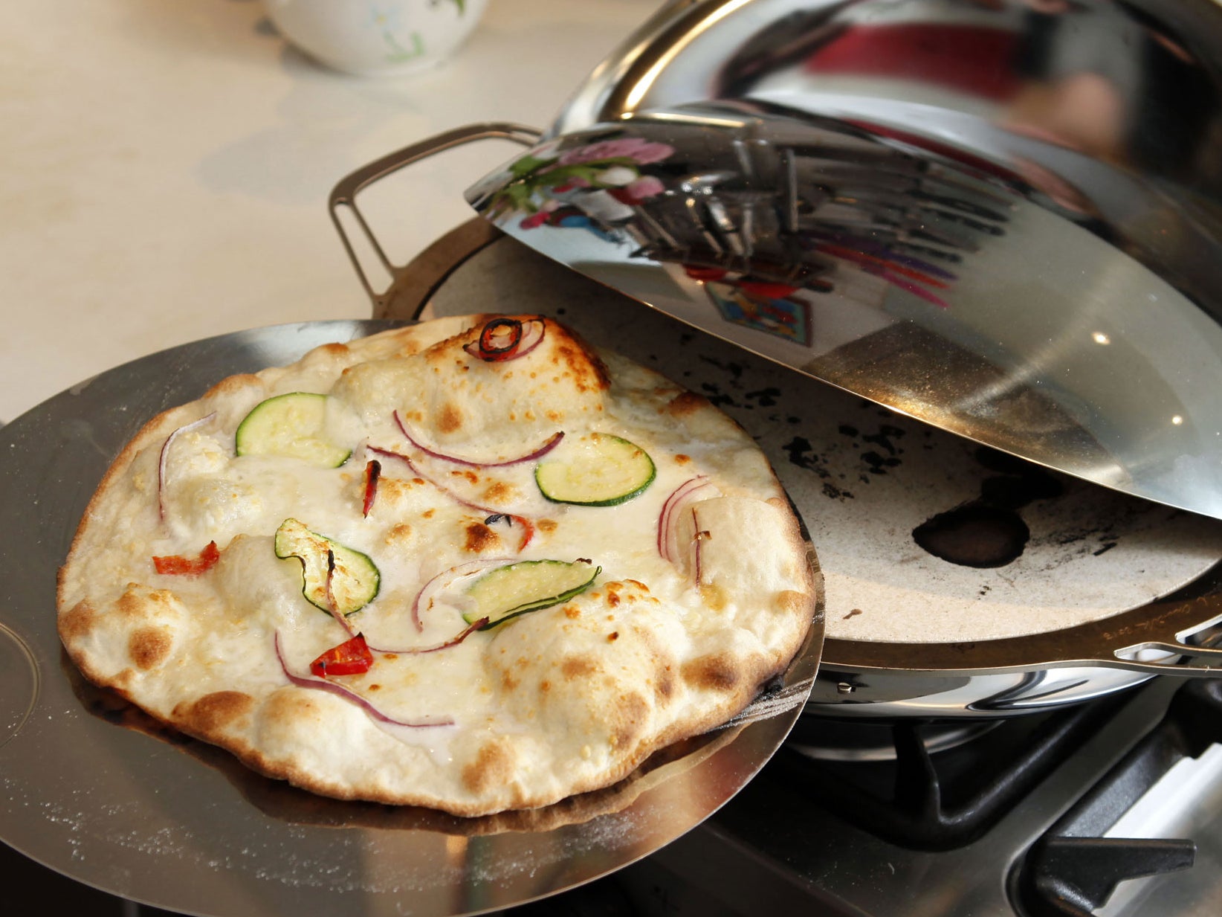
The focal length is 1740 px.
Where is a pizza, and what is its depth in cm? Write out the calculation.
Pixel: (438, 566)
Endpoints: (59, 578), (810, 560)
Apparent size = √((810 - 59)² + (578 - 560)²) = 751 px
Actual size ≈ 26.4 cm
Depth = focal length × actual size / apparent size = 1740 × 26.4 / 751 = 61.2 cm
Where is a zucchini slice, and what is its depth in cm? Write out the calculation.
Pixel: (525, 588)
Endpoints: (463, 613), (601, 567)
Apparent size = √((601 - 463)² + (613 - 567)²) = 145 px
Actual size ≈ 5.0 cm
Depth = focal length × actual size / apparent size = 1740 × 5.0 / 145 = 60.0 cm
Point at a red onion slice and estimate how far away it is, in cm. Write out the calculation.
Pixel: (351, 696)
Endpoints: (276, 659), (451, 725)
Apparent size = √((451 - 276)² + (725 - 659)²) = 187 px
Actual size ≈ 6.0 cm
Depth = focal length × actual size / apparent size = 1740 × 6.0 / 187 = 55.8 cm
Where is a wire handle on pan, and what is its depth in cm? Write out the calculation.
Pixel: (392, 166)
Endpoints: (343, 240), (508, 123)
Apparent size = √((508 - 343)² + (240 - 123)²) = 202 px
Actual size ≈ 9.4 cm
Depth = focal length × actual size / apparent size = 1740 × 9.4 / 202 = 81.0 cm
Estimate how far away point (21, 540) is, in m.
0.622
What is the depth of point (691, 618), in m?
0.603
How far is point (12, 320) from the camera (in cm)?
98.3
